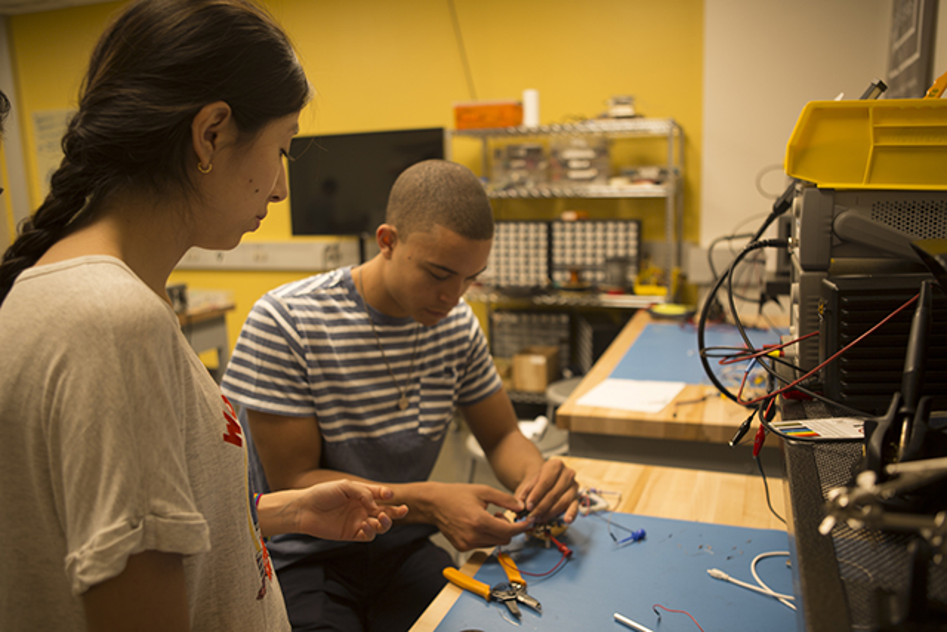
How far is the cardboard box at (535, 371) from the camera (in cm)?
344.7
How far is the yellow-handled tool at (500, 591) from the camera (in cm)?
92.3
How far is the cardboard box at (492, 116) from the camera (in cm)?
337.9
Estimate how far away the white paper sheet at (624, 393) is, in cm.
173.2
